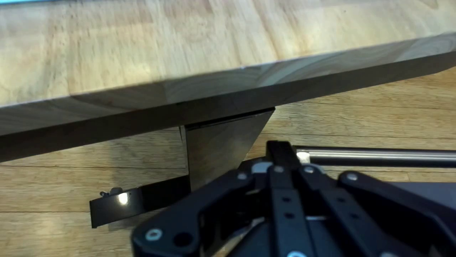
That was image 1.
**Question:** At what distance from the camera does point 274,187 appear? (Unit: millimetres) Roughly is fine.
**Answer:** 107

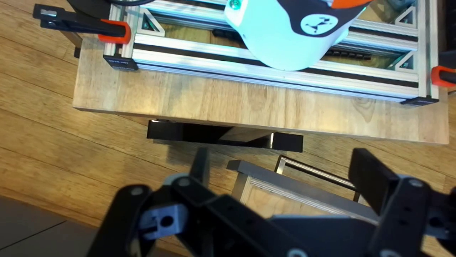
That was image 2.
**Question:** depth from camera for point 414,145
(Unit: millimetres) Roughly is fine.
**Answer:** 1257

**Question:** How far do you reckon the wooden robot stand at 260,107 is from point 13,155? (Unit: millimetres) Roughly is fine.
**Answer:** 1104

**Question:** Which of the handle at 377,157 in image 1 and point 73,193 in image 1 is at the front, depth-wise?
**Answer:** handle at 377,157 in image 1

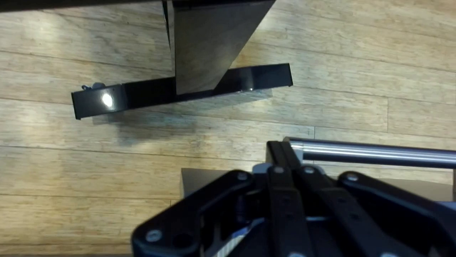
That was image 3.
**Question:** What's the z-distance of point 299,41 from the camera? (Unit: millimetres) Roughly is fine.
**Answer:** 945

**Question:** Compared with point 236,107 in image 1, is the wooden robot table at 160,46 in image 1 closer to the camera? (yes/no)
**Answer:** yes

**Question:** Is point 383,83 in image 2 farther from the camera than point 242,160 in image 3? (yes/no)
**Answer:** no

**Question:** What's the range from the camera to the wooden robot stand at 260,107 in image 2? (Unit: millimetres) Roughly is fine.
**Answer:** 406

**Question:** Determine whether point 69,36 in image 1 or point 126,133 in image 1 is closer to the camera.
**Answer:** point 69,36 in image 1

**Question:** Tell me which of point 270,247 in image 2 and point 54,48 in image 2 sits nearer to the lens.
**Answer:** point 270,247 in image 2

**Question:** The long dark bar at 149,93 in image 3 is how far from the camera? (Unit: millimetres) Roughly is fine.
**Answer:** 696

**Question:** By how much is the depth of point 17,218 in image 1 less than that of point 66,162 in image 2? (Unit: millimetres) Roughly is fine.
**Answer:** 286

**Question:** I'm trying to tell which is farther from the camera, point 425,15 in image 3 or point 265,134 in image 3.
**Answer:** point 425,15 in image 3

